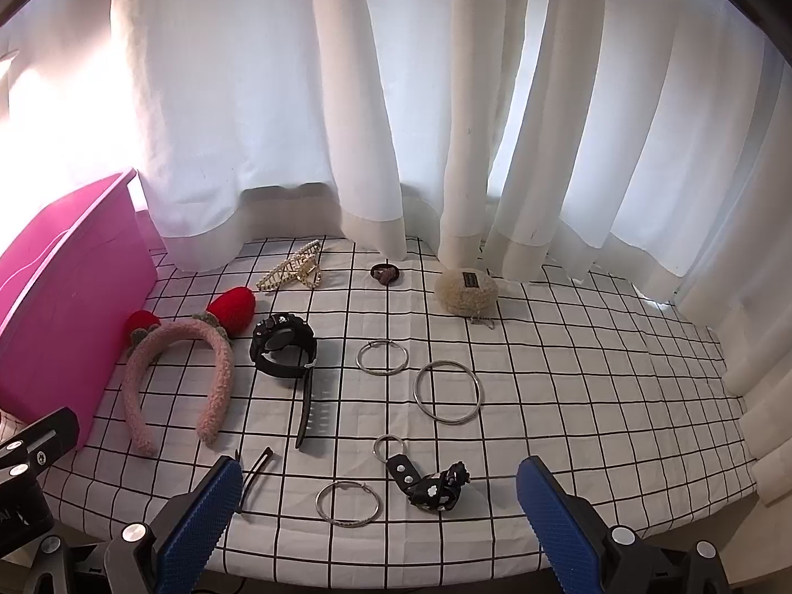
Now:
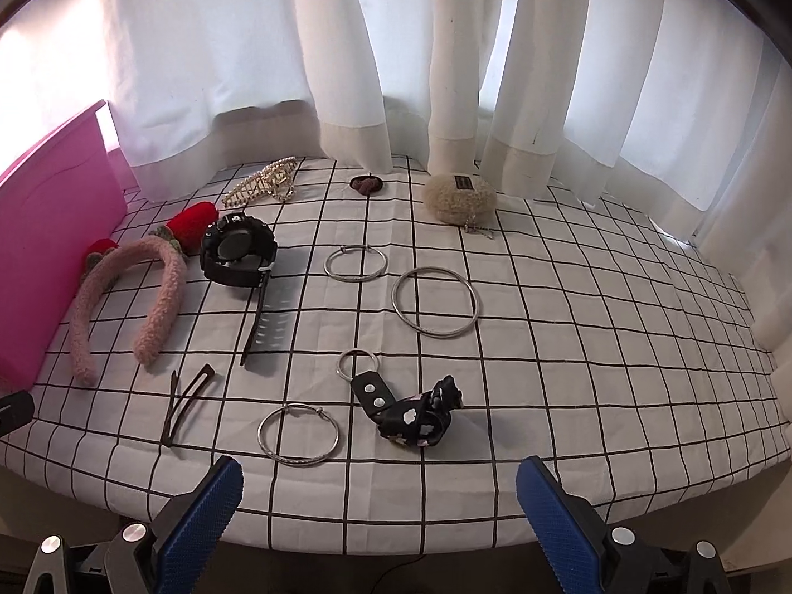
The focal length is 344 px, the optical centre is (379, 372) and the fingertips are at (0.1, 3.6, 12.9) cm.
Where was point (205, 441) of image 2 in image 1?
[271, 509]
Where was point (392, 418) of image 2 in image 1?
[419, 492]
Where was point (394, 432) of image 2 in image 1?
[421, 502]
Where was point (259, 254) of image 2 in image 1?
[299, 346]
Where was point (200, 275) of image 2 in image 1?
[246, 361]
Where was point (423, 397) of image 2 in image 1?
[441, 475]
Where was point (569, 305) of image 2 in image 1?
[554, 386]
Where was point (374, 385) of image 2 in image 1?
[404, 466]
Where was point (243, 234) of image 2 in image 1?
[288, 332]
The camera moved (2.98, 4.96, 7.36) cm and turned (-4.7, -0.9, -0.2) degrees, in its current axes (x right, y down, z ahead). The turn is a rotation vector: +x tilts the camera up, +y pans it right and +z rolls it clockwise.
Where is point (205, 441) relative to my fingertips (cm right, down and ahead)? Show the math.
Match in image 1: (271, 509)
Lens distortion: too large to triangulate
Depth by eye ≈ 21.4 cm
Right of the camera ≈ -12.2 cm
Down from the camera ≈ 4.8 cm
Offset = (right, down, depth) − fingertips = (-12.2, 4.8, 21.4) − (0.1, 3.6, 12.9) = (-12.3, 1.2, 8.5) cm
Between the fingers? no
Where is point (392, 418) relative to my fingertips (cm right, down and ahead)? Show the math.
Match in image 1: (419, 492)
Lens distortion: too large to triangulate
Depth by eye ≈ 20.5 cm
Right of the camera = (x − centre x) × depth ÷ focal length = (392 − 379) × 20.5 ÷ 344 = 0.8 cm
Down from the camera = (y − centre y) × depth ÷ focal length = (418 − 372) × 20.5 ÷ 344 = 2.7 cm
Offset = (right, down, depth) − fingertips = (0.8, 2.7, 20.5) − (0.1, 3.6, 12.9) = (0.7, -0.9, 7.6) cm
Between the fingers? no
